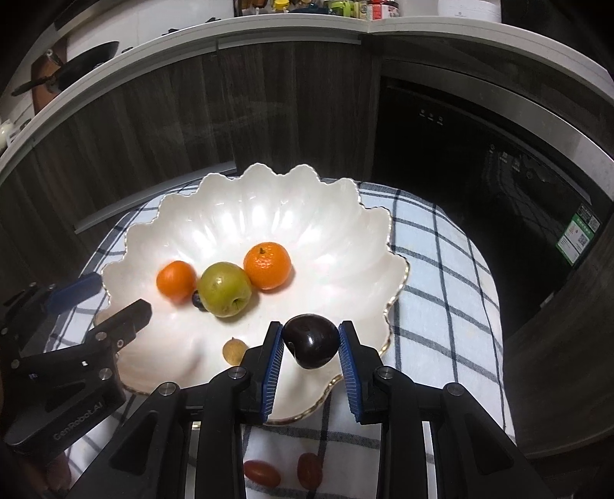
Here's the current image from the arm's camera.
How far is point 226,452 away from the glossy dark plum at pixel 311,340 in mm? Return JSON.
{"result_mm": 68}
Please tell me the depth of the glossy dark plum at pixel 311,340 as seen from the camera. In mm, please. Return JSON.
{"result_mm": 104}
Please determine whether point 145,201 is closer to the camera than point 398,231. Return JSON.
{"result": false}
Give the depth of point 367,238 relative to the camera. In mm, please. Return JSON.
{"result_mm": 214}
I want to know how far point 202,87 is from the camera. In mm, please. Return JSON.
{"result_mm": 391}
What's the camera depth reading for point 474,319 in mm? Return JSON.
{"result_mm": 196}
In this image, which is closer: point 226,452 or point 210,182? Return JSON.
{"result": "point 226,452"}
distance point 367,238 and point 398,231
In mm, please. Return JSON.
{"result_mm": 95}
